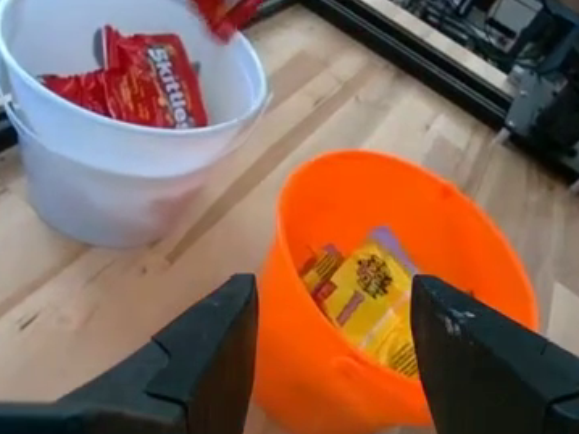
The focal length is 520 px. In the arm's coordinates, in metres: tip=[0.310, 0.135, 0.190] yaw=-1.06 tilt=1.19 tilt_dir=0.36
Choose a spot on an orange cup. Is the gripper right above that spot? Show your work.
Orange cup: at (321, 231)
Where the gripper would land: below the picture
Offset right in the picture ≈ 0.056 m
Offset up in the picture ≈ 0.162 m
Picture right, in the arm's axes = (cos(yaw), sin(yaw)) = (cos(-1.06), sin(-1.06)) = (0.489, -0.872)
Picture up, in the arm's axes = (-sin(yaw), cos(yaw)) = (0.872, 0.489)
Move = offset right * picture right + offset up * picture up = 0.056 * (0.489, -0.872) + 0.162 * (0.872, 0.489) = (0.169, 0.030) m
Target = tip + move = (0.310, 0.135) + (0.169, 0.030) = (0.479, 0.165) m
Distance to move = sqrt(0.169^2 + 0.030^2) = 0.172 m
Lined up (within 0.02 m)? 0.172 >= 0.02, so no
